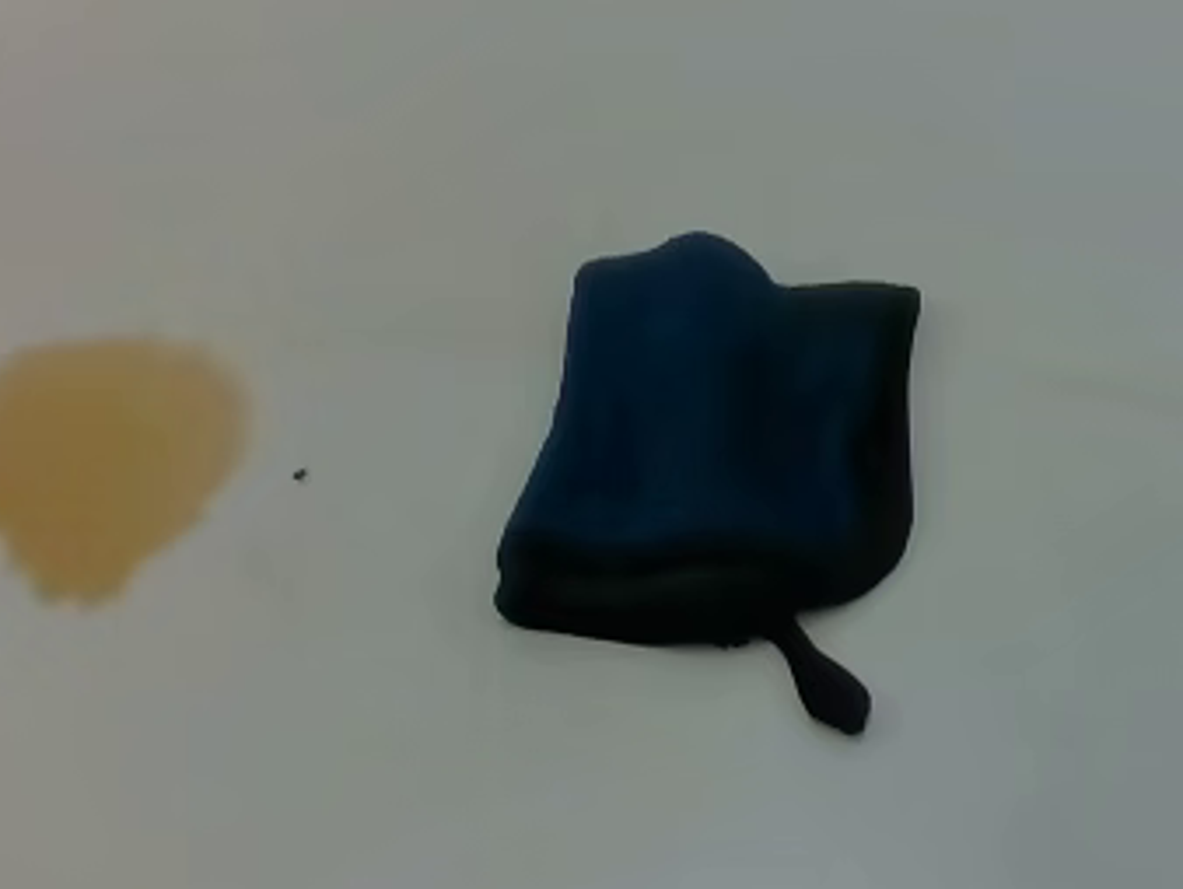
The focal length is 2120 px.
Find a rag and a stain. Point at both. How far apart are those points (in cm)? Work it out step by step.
Rag: at (712, 453), depth: about 56.6 cm
Stain: at (99, 463), depth: about 60.4 cm
Difference across the image: about 17.4 cm
Depth difference = 60.4 - 56.6 = 3.8 cm
Distance = sqrt(difference across the image^2 + depth difference^2) = sqrt(17.4^2 + 3.8^2) = 17.8 cm
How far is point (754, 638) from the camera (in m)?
0.55
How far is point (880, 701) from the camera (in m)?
0.54
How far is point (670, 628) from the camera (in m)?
0.55
